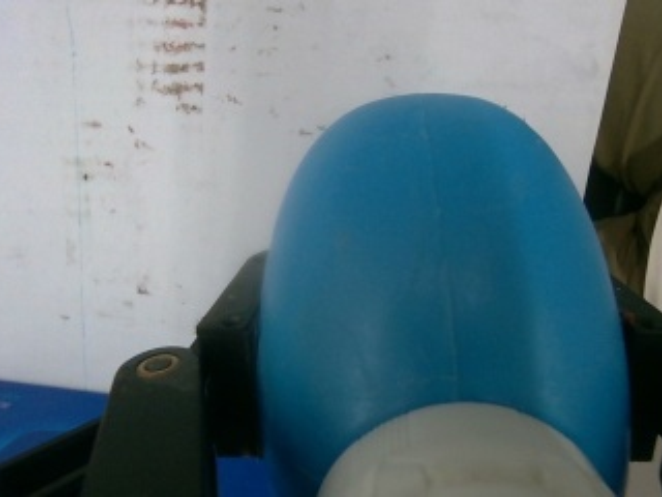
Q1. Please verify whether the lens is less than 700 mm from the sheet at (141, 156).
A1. Yep

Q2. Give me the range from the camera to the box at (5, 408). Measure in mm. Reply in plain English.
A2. 296 mm.

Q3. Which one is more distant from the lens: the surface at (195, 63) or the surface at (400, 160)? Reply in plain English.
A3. The surface at (195, 63) is further away.

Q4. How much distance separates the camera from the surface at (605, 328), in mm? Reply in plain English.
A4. 70 mm or so.

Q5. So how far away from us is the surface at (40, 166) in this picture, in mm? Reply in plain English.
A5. Close to 291 mm.

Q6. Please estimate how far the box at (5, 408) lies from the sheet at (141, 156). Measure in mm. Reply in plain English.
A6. Roughly 179 mm in a straight line.

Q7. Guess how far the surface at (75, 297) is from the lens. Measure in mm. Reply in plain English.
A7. It's 307 mm away.

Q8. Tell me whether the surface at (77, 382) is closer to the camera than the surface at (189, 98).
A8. Nope

